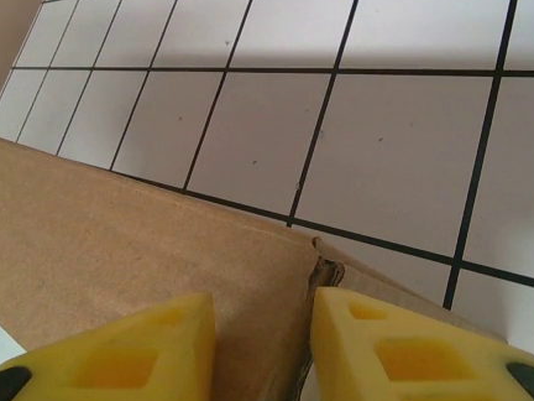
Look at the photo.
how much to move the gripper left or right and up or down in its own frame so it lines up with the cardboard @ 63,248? Left 60 millimetres and down 24 millimetres.
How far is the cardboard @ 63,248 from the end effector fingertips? Roughly 82 millimetres.
